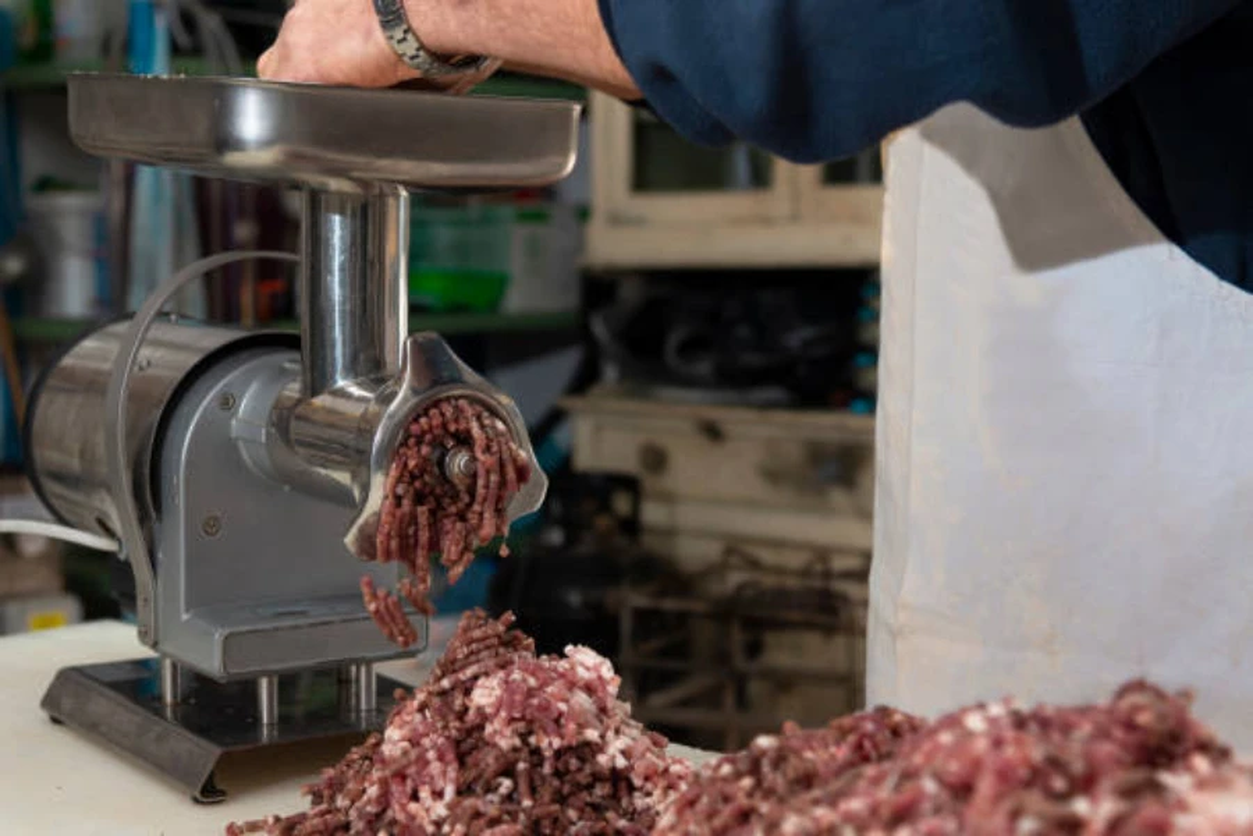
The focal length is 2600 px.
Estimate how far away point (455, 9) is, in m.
1.478
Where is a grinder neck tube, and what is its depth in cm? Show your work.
Position in the image: (352, 284)
Edges: (341, 385), (364, 192)
Span in the image = sqrt((364 - 341)^2 + (385 - 192)^2) = 194 px
Physical span ≈ 11.4 cm
Depth = focal length * physical span / span in the image = 2600 * 11.4 / 194 = 152.8 cm
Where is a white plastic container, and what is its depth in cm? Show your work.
Position in the image: (67, 252)
Edges: (66, 191), (70, 318)
Span in the image = sqrt((70 - 66)^2 + (318 - 191)^2) = 127 px
Physical span ≈ 15.8 cm
Depth = focal length * physical span / span in the image = 2600 * 15.8 / 127 = 323.5 cm
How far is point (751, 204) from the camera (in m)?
3.491
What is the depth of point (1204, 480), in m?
1.742
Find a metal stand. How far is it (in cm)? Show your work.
Position in the image: (209, 715)
Edges: (42, 707), (387, 715)
Span in the image = sqrt((387 - 42)^2 + (715 - 707)^2) = 345 px
Physical span ≈ 22.4 cm
Depth = focal length * physical span / span in the image = 2600 * 22.4 / 345 = 168.8 cm
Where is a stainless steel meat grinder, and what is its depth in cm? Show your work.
Position in the image: (266, 414)
Edges: (171, 776), (350, 91)
Span in the image = sqrt((350 - 171)^2 + (776 - 91)^2) = 708 px
Physical span ≈ 45.1 cm
Depth = focal length * physical span / span in the image = 2600 * 45.1 / 708 = 165.6 cm
